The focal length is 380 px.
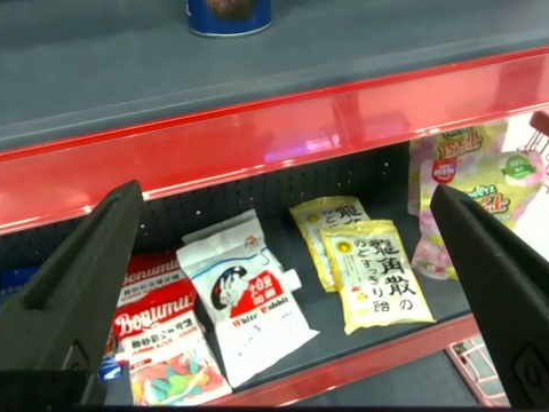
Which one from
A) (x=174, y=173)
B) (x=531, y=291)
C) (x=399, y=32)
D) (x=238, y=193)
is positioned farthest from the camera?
(x=238, y=193)

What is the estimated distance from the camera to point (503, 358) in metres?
0.095

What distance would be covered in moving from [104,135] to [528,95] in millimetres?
263

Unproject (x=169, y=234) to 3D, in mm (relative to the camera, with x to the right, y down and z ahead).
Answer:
(-186, 50, 655)

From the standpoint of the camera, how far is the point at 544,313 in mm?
82

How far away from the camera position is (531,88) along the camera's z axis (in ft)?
0.819

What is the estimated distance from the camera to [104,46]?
0.282 meters

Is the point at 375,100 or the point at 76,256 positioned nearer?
the point at 76,256

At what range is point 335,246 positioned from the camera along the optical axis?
0.629 metres

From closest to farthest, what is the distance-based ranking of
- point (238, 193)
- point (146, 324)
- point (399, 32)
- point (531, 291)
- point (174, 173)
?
point (531, 291)
point (174, 173)
point (399, 32)
point (146, 324)
point (238, 193)

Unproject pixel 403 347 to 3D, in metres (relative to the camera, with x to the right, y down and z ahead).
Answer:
(0.189, 0.209, 0.558)

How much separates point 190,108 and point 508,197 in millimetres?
509

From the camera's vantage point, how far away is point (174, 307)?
0.528 m

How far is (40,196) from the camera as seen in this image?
0.630ft

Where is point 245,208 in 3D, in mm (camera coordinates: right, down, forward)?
(-55, 6, 687)

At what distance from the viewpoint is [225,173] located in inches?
8.45

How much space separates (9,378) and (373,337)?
0.549 meters

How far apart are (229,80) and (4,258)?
0.566 metres

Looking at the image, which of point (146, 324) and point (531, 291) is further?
point (146, 324)

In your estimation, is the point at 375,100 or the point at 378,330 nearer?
the point at 375,100

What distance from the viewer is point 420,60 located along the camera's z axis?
9.11 inches

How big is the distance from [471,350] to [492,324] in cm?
102.0

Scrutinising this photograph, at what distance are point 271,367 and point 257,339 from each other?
43mm
